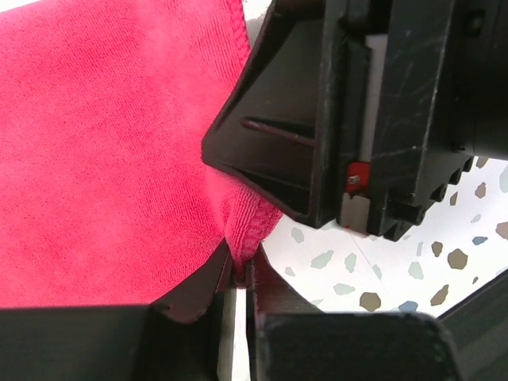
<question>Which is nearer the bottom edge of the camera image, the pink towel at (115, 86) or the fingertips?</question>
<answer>The fingertips</answer>
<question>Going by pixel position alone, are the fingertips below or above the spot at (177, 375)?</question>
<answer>Above</answer>
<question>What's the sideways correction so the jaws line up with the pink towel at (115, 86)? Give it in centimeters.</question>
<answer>Left 6.1 cm</answer>
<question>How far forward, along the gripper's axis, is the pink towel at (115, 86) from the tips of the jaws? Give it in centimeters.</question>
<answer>5.7 cm</answer>
